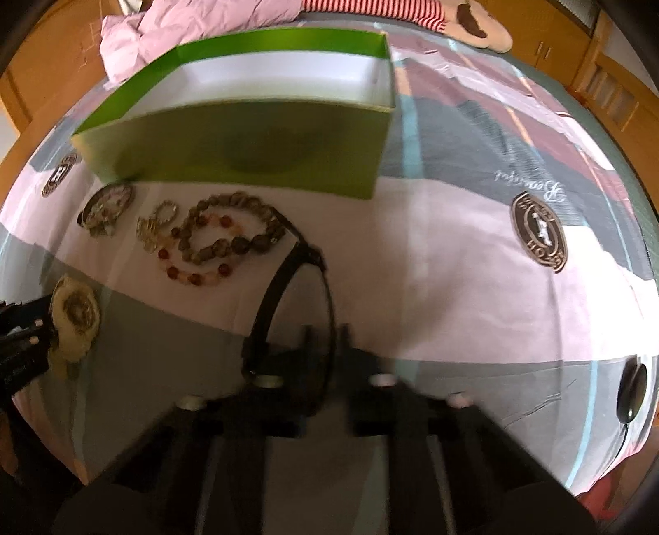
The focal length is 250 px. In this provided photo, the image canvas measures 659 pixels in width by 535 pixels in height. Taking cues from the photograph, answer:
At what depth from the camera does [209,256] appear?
14.5 centimetres

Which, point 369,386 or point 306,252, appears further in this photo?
point 306,252

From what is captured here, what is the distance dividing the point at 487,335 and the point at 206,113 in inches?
8.45

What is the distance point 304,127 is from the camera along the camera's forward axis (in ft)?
0.395

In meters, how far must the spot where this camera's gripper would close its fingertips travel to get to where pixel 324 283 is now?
0.031

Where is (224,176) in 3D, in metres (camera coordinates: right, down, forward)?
(-0.073, -0.066, 0.165)

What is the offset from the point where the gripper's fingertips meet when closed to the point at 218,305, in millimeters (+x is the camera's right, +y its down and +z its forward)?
(-63, -15, 7)

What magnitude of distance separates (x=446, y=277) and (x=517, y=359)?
0.078 m

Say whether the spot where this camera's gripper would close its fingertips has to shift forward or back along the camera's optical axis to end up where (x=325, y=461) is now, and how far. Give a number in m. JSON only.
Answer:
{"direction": "back", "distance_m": 0.026}

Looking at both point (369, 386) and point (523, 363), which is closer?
point (369, 386)

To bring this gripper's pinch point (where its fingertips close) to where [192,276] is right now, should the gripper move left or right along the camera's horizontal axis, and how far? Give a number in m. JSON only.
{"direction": "left", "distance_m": 0.081}

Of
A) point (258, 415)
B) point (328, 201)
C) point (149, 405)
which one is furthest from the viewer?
point (328, 201)

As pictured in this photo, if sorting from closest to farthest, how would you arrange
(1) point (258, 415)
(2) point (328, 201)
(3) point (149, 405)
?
1. (1) point (258, 415)
2. (3) point (149, 405)
3. (2) point (328, 201)

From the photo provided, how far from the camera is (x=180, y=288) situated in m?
0.139

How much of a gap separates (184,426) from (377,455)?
10.0 centimetres

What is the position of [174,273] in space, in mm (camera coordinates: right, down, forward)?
(-96, 3, 141)

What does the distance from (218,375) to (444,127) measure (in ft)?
0.952

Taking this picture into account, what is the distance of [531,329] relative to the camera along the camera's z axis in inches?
5.17

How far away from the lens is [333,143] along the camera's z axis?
0.128 m

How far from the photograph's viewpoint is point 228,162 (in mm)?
151

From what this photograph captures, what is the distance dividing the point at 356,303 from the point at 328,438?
7.6 centimetres

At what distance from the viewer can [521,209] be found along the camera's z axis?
0.568 feet

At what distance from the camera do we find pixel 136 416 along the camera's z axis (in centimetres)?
10.3

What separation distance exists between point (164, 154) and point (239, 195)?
7.0cm

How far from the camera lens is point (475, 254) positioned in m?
0.154

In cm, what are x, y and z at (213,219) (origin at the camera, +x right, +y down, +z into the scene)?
(-7.5, -3.3, 15.7)
